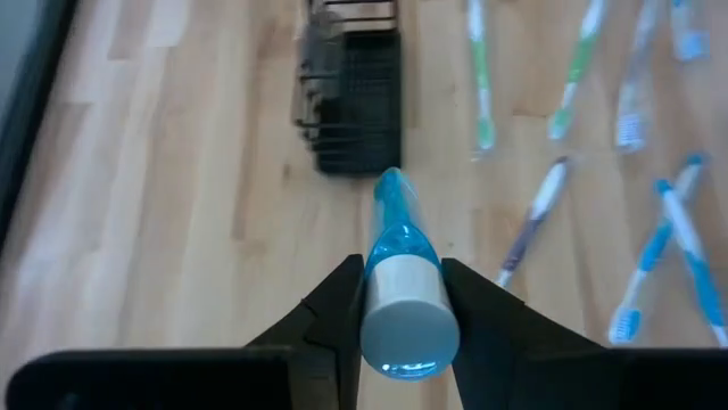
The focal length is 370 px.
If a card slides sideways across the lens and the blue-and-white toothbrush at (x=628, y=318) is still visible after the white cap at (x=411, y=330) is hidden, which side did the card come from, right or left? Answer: left
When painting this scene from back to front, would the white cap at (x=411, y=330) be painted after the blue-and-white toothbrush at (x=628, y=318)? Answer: yes
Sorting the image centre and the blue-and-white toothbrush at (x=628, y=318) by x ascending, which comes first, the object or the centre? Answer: the centre
